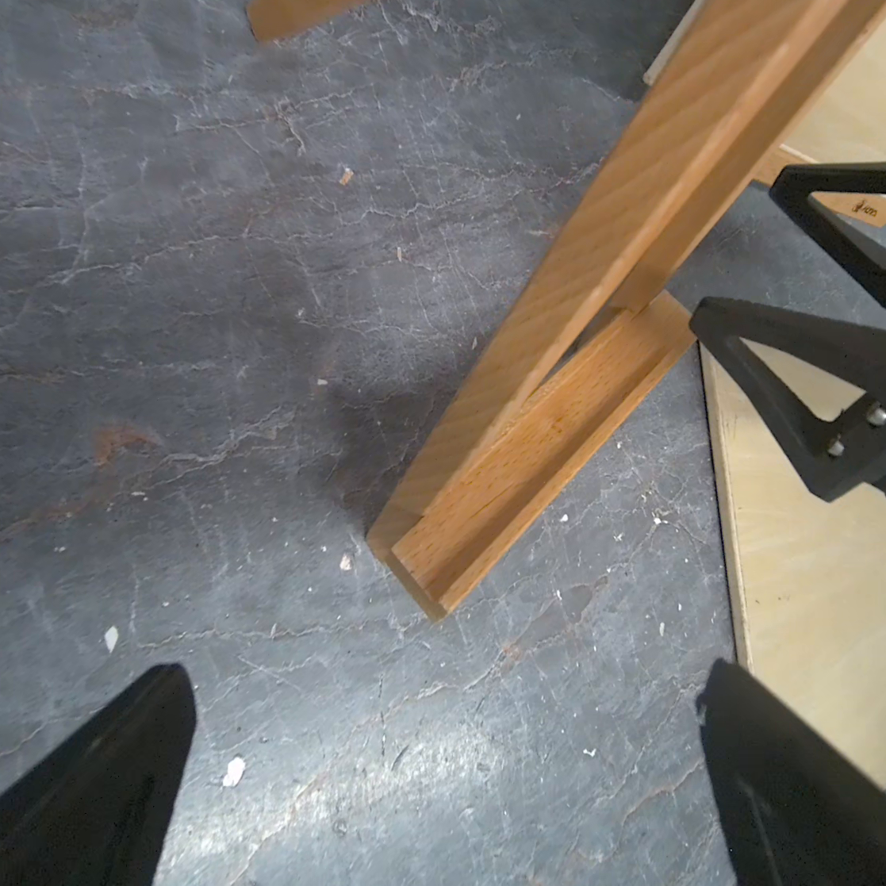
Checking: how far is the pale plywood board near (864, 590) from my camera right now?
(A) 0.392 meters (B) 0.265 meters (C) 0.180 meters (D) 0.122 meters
A

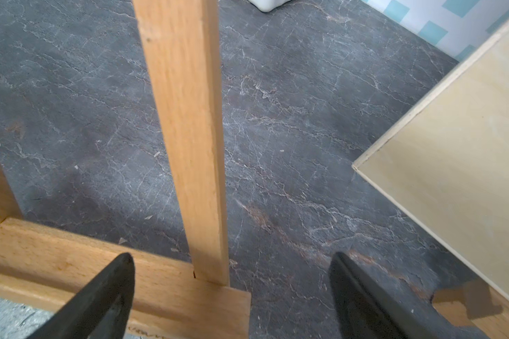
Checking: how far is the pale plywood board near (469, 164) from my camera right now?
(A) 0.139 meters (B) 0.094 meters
A

